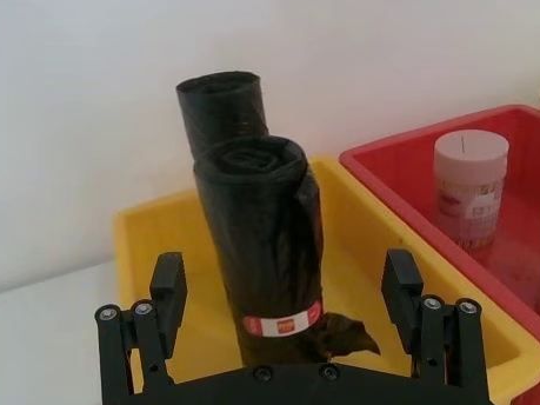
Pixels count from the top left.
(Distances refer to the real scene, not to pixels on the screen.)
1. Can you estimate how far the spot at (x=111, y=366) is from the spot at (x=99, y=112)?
Around 259 millimetres, point to point.
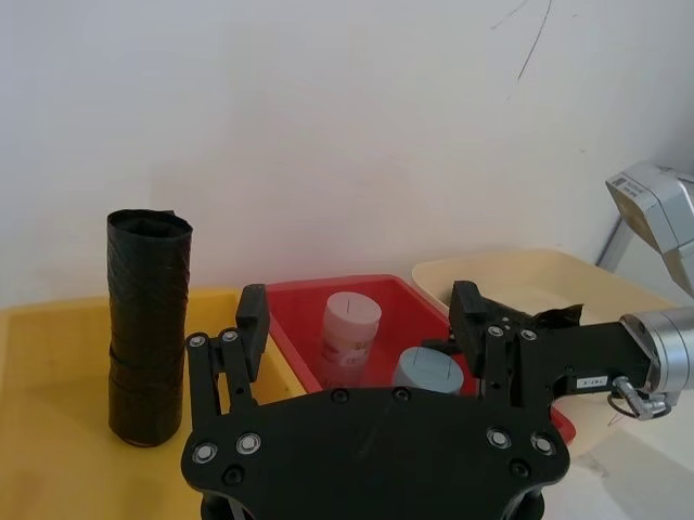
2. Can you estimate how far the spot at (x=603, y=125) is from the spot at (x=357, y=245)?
Around 486 millimetres, point to point.
